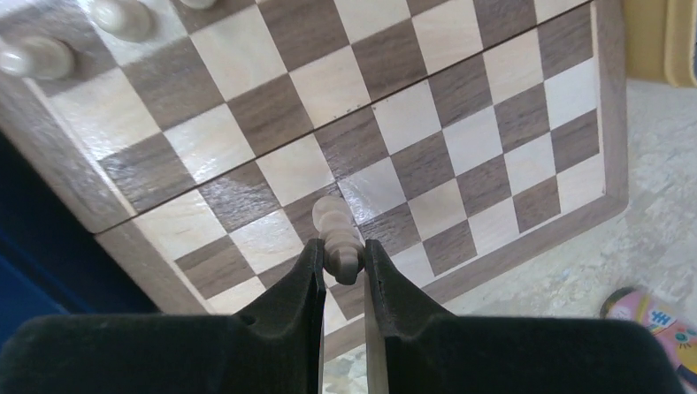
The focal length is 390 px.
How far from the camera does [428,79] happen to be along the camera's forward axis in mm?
189

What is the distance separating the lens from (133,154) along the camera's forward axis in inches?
6.66

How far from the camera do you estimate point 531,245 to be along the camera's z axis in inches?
9.88

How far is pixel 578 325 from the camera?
33 millimetres

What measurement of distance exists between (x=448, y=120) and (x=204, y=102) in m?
0.119

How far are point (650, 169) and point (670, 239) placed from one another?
85 mm

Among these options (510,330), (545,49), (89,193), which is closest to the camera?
(510,330)

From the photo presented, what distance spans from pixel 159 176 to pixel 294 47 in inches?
3.31

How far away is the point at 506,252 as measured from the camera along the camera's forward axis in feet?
0.813

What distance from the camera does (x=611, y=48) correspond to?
8.12 inches

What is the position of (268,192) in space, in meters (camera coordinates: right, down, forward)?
(-0.040, -0.002, 0.191)

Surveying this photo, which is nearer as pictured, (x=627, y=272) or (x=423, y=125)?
(x=423, y=125)

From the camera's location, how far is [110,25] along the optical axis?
0.138m

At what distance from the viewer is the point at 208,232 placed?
192mm

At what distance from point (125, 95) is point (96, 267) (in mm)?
82

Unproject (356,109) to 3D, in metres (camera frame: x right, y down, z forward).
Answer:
(0.004, -0.042, 0.186)

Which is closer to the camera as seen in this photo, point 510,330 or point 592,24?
point 510,330

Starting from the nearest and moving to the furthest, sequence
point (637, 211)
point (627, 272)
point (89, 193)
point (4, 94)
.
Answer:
point (4, 94)
point (89, 193)
point (637, 211)
point (627, 272)

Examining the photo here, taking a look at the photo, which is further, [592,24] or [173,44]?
[592,24]

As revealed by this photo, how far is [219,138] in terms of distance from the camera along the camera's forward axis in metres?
0.176

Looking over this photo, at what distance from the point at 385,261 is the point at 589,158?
0.609 feet

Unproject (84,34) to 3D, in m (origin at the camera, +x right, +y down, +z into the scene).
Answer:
(-0.102, -0.063, 0.149)

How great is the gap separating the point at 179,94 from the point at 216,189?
46mm
